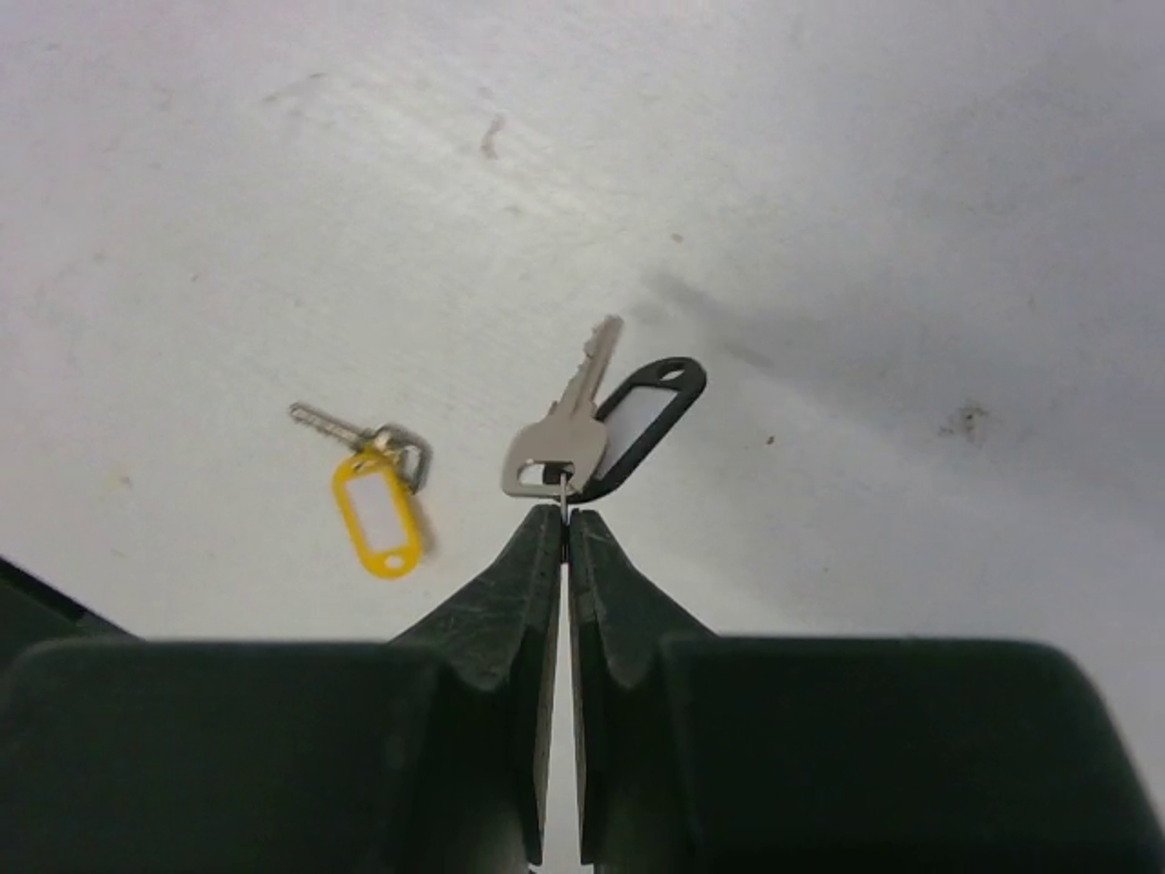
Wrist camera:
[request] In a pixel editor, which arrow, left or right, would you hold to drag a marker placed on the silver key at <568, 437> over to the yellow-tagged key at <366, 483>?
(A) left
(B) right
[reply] (A) left
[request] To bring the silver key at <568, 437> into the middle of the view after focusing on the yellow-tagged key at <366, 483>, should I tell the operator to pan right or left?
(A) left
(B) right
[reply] (B) right
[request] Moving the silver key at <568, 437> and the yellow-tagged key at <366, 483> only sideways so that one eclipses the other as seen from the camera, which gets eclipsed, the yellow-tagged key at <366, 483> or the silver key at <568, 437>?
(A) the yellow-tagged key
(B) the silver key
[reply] (A) the yellow-tagged key
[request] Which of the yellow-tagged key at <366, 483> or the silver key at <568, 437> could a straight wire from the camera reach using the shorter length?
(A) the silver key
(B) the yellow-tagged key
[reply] (A) the silver key
